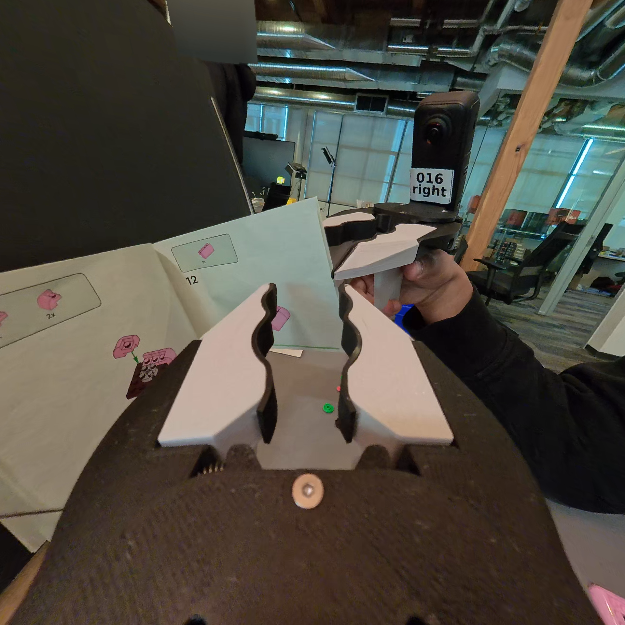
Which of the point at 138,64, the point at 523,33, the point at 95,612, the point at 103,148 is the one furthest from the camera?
the point at 523,33

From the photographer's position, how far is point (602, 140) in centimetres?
446.7

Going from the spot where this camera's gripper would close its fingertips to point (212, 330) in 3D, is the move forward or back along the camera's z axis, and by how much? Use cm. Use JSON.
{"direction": "back", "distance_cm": 5.4}

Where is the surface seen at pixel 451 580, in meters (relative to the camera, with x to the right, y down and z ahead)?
(0.021, 0.041, 0.040)

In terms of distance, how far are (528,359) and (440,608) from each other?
34.8 cm

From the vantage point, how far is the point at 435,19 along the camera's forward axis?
322.8cm

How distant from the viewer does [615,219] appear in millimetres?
4522

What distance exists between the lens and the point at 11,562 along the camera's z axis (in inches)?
3.70

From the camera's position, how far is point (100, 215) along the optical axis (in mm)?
151

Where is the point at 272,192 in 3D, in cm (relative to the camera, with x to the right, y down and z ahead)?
(-31.5, -93.7, 205.4)

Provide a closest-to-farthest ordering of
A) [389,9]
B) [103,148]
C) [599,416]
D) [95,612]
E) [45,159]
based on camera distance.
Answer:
1. [95,612]
2. [45,159]
3. [103,148]
4. [599,416]
5. [389,9]

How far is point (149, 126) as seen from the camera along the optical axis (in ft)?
0.67

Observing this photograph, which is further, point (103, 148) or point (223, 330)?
point (103, 148)

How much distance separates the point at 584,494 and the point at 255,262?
41.0 centimetres

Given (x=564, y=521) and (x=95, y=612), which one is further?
(x=564, y=521)

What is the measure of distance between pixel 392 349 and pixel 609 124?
668.4 cm

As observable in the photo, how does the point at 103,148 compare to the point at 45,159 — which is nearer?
the point at 45,159

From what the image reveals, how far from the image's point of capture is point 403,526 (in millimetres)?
46

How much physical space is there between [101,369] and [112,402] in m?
0.02

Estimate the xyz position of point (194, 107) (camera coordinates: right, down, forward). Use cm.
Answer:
(-12.4, -21.5, 27.5)

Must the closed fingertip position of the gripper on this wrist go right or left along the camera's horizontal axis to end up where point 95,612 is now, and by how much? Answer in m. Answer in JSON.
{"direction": "left", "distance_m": 0.031}

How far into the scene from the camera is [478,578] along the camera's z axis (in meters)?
0.04

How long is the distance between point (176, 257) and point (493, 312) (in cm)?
378.5

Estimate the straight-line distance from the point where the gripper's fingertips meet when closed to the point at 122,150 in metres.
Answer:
0.16

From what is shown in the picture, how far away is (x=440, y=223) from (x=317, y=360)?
1.120ft

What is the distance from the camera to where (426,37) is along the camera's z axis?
11.198 feet

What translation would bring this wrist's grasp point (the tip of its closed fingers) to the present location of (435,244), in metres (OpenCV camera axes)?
(0.085, -0.033, 0.029)
